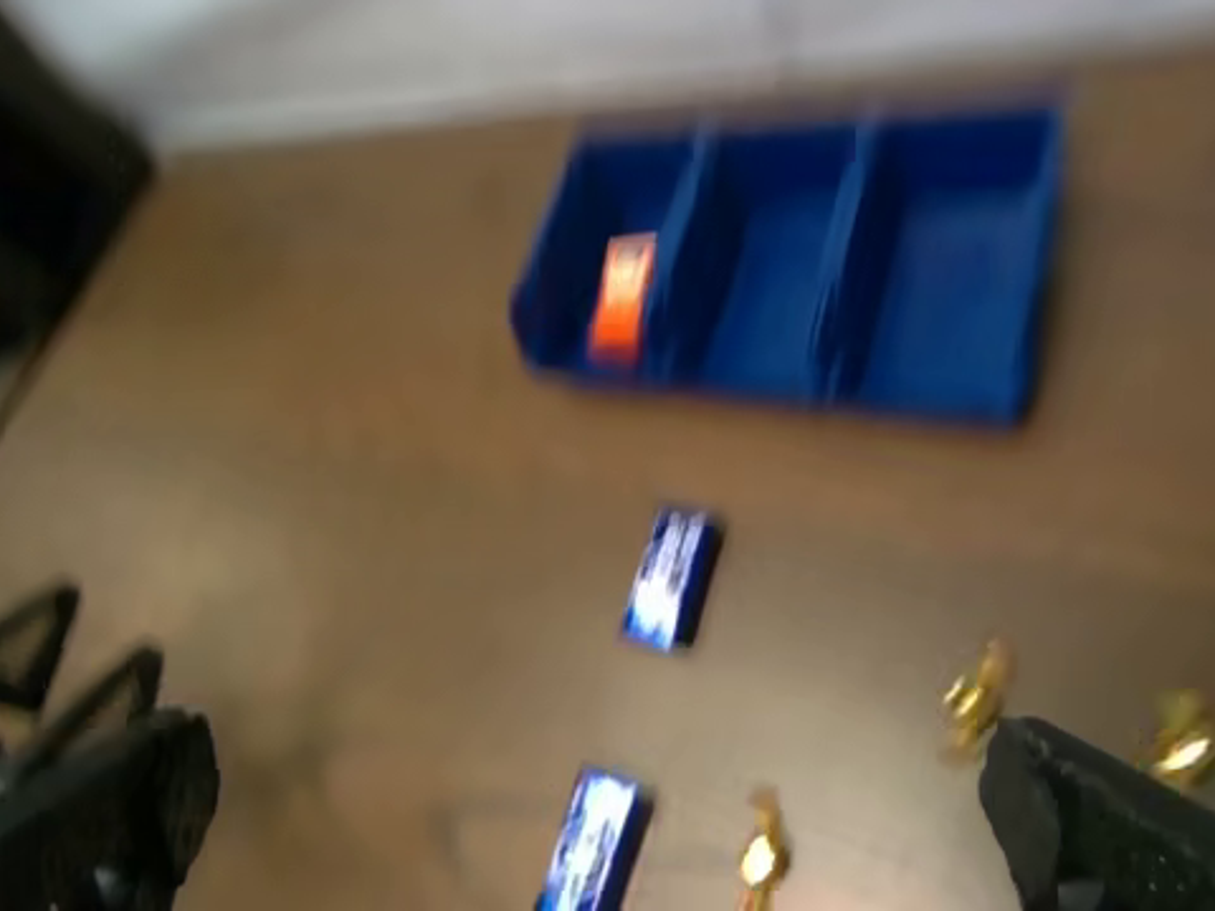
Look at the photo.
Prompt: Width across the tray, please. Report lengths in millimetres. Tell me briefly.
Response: About 166 millimetres across.

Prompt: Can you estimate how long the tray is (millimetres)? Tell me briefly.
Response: 295 millimetres end to end.

